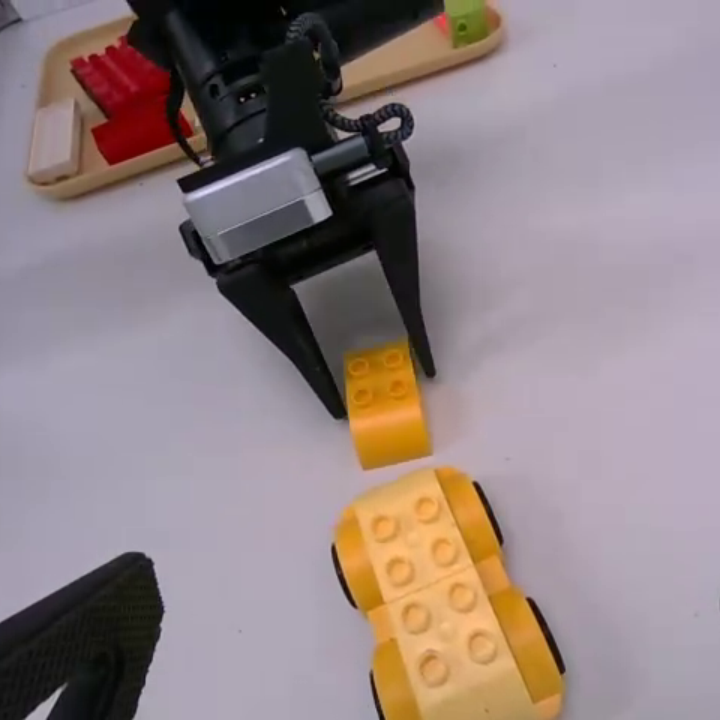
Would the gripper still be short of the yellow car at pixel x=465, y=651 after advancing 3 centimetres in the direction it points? yes
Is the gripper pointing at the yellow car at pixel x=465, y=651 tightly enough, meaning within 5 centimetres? no
